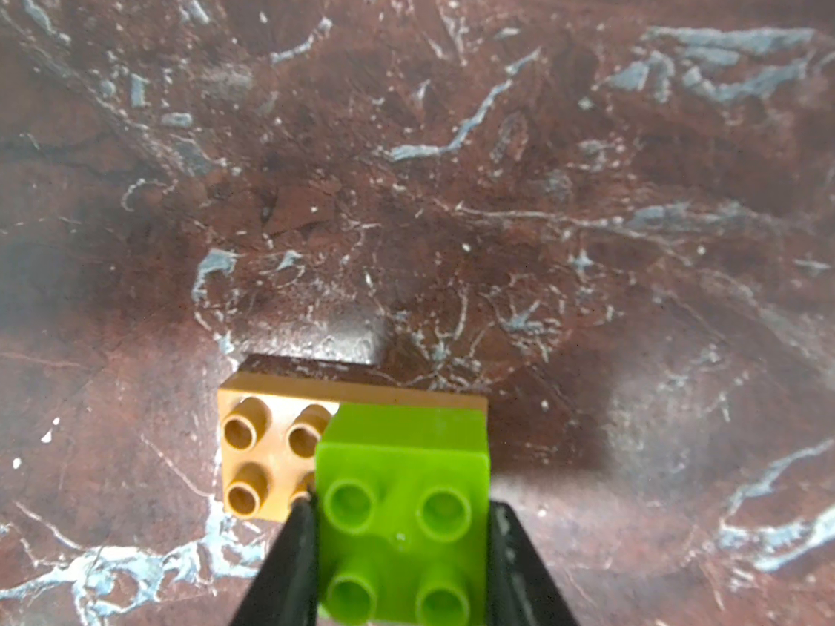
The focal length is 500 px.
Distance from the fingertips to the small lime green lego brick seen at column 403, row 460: 0.6 inches.
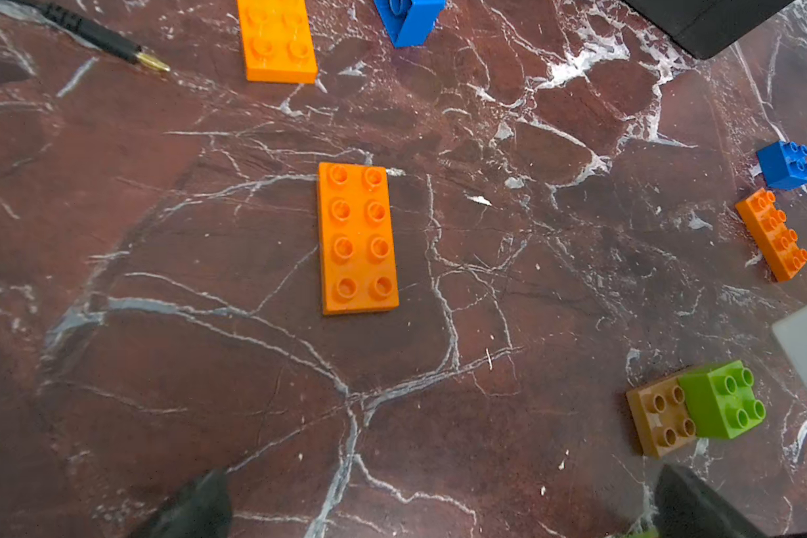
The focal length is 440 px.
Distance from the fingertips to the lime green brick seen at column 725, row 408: 8.1 inches.
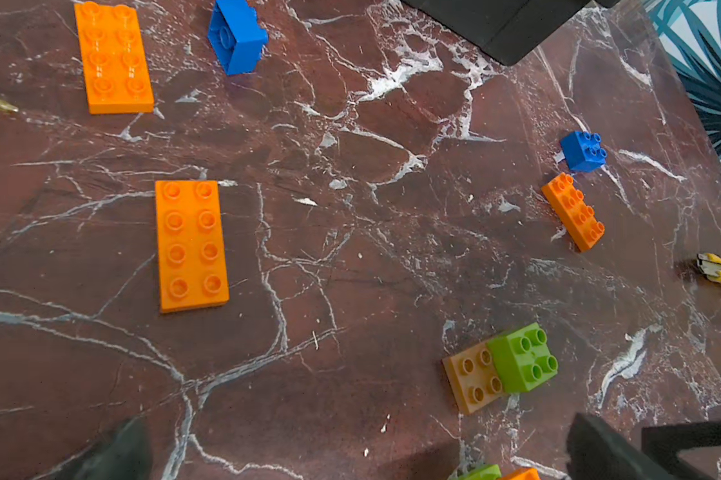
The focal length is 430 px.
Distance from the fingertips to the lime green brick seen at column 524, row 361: 8.2 inches.
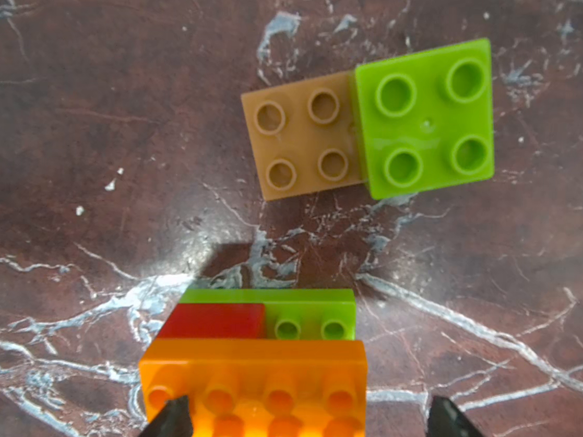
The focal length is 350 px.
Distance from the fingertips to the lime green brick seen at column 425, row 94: 3.3 inches.
